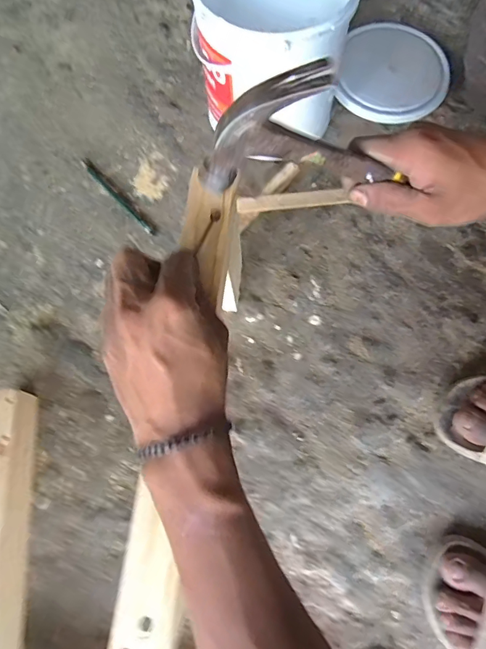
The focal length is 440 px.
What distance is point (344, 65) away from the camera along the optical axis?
0.609 meters

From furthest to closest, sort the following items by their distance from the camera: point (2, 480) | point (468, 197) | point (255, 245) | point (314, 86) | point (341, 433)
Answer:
1. point (255, 245)
2. point (341, 433)
3. point (2, 480)
4. point (468, 197)
5. point (314, 86)

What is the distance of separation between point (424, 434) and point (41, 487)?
1.445 ft

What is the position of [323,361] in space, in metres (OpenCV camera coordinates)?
(0.098, 0.045, 0.534)

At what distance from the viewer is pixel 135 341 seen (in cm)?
26.5

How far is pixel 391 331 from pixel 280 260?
0.543 feet

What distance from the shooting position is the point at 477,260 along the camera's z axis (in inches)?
21.94

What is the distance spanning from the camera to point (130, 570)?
0.296 metres

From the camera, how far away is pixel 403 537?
48.7cm

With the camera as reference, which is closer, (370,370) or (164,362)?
(164,362)

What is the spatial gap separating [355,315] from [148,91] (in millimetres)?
436

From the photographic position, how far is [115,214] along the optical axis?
1.911ft

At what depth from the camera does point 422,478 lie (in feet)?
1.628

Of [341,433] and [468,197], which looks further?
[341,433]

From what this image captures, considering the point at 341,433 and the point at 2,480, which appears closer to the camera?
the point at 2,480

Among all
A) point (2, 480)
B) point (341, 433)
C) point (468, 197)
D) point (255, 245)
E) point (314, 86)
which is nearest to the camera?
point (314, 86)

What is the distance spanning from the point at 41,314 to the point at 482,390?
0.532 meters

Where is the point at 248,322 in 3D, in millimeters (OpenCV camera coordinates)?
(7, -3, 547)

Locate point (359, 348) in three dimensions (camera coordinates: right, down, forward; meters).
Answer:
(0.144, 0.029, 0.538)

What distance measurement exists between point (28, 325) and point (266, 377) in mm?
301

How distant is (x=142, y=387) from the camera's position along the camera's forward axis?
0.272m

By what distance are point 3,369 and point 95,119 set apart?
1.191ft

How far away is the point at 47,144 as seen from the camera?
610 millimetres
